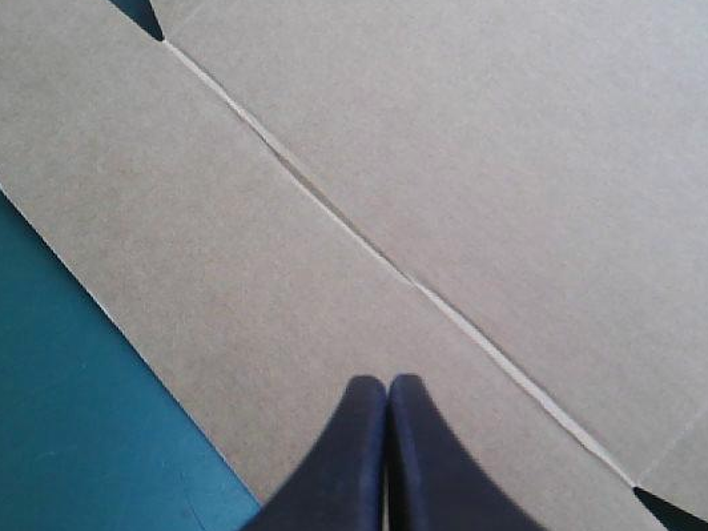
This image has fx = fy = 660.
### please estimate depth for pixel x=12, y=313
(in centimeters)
roughly 27.4 centimeters

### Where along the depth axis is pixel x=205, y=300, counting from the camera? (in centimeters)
roughly 27.9 centimeters

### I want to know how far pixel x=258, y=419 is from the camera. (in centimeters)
roughly 25.7 centimeters

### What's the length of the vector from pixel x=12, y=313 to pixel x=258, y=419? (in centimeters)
roughly 11.1 centimeters

